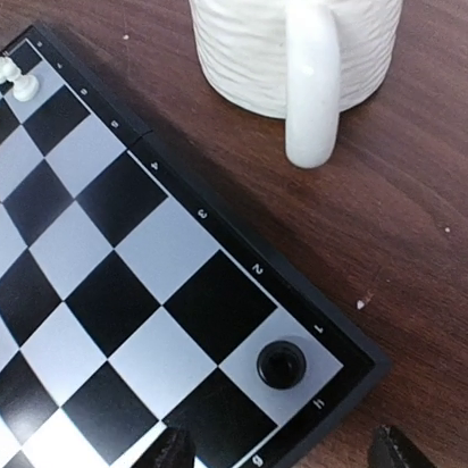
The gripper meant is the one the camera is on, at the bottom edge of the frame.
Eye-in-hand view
Input: The board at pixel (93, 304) — how much sideways and how much up or down to line up (cm)? Answer in a sentence.
Output: Depth aside, aligning with the board needs a move of 7.5 cm to the left and 0.7 cm up.
Input: In the gripper's own frame, what is the left/right and up/down move toward the mug (cm)? Answer in a sentence.
Output: In the wrist camera view, aligning the jaws with the mug takes a move of 0.5 cm to the right and 9.9 cm up.
Input: Camera-to-mug range (cm)? Answer in a sentence.
Output: The camera is separated from the mug by 10.6 cm.
Input: How much farther forward along the tool axis is the board than the fingertips (cm)? Answer in a sentence.
Output: For the fingertips to be even with the board, the arm must advance 5.8 cm.
